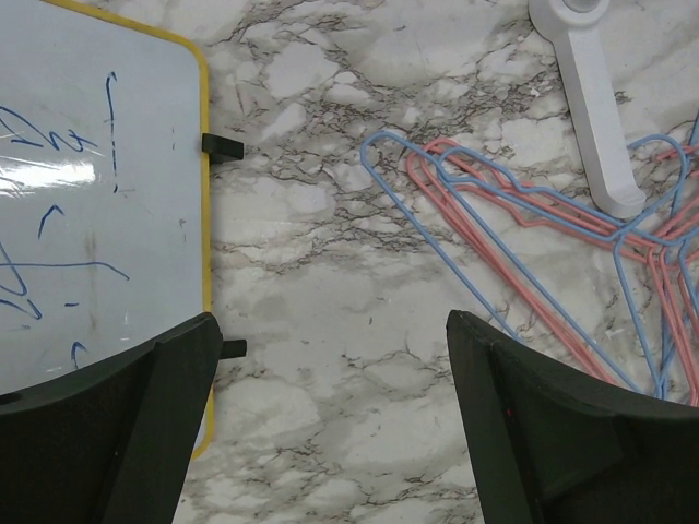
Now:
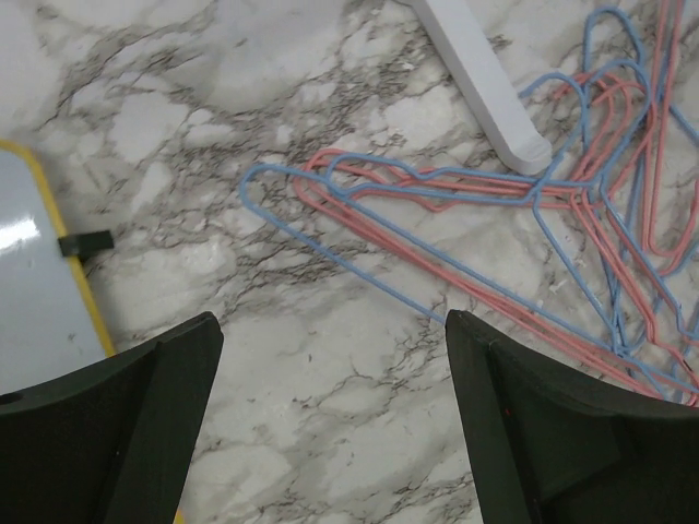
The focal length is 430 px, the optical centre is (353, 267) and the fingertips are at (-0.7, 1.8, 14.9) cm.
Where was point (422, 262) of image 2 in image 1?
[500, 266]
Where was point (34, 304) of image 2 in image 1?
[165, 181]
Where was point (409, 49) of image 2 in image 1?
[539, 78]
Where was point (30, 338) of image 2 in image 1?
[152, 209]
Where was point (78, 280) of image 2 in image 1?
[203, 175]
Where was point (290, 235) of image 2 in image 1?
[392, 202]
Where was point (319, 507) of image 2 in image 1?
[332, 467]
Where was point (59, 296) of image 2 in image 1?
[185, 183]
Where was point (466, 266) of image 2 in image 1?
[540, 284]
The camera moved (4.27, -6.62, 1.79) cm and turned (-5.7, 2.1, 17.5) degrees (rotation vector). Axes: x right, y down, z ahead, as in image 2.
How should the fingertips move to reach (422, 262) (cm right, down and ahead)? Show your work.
Same point in image 1: (500, 266)
Lens distortion: small
Without the rotation = (500, 266) rotated by (5.7, -2.1, -17.5) degrees = (471, 182)
Parallax in y = 182 - 262 = -80 px
Pixels from centre = 182 - 267 = -85 px
Depth = (focal length × move down - pixels from centre × move ahead) / parallax = (430 × (-6.62) - (-85) × 1.79) / (-80) = (-2846.6 - (-152.15)) / (-80) = -2694.45 / (-80) = 33.7 cm
Right of the camera = (x - centre x) × depth / focal length = (422 - 353) × 33.7 / 430 = 5.4 cm
Down from the camera = (y - centre y) × depth / focal length = (262 - 267) × 33.7 / 430 = -0.4 cm
From the fingertips = (right, down, depth) - fingertips = (5.4, -0.4, 33.7) - (-0.7, 1.8, 14.9) = (6.1, -2.2, 18.8) cm
If I closed now, would that point be between the fingertips? no
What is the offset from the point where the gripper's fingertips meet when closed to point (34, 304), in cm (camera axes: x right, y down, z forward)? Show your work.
Same point in image 1: (165, 181)
Lens distortion: small
Without the rotation = (165, 181) rotated by (5.7, -2.1, -17.5) degrees = (118, 200)
Parallax in y = 200 - 304 = -104 px
Pixels from centre = 200 - 267 = -67 px
Depth = (focal length × move down - pixels from centre × move ahead) / parallax = (430 × (-6.62) - (-67) × 1.79) / (-104) = (-2846.6 - (-119.93)) / (-104) = -2726.67 / (-104) = 26.2 cm
Right of the camera ≈ -19.7 cm
Down from the camera ≈ 2.2 cm
From the fingertips = (right, down, depth) - fingertips = (-19.7, 2.2, 26.2) - (-0.7, 1.8, 14.9) = (-19.0, 0.4, 11.3) cm
If I closed now, would that point be between the fingertips? no
